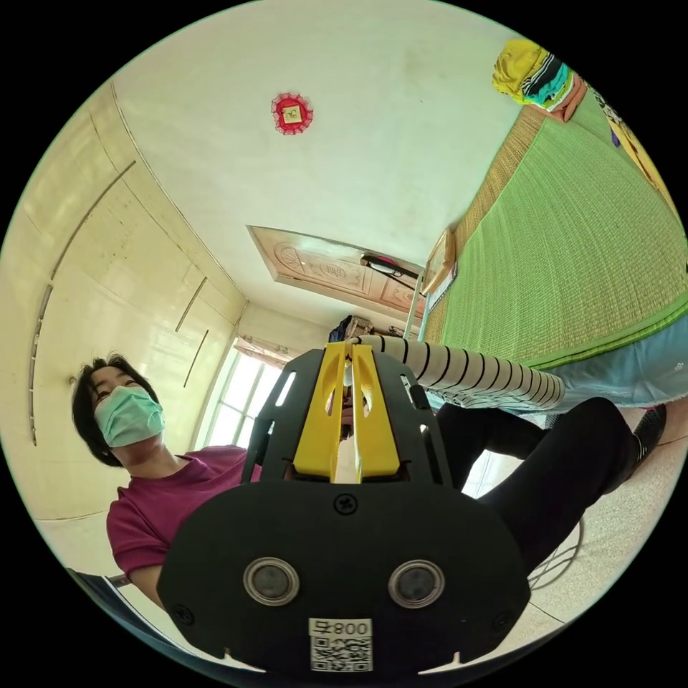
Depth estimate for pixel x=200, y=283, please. about 245.4 centimeters
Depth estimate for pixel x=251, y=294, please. about 350.1 centimeters
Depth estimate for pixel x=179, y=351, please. about 256.5 centimeters
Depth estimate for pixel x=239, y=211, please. about 145.6 centimeters
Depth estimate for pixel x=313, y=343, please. about 370.1 centimeters
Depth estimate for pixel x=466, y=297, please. about 77.8 centimeters
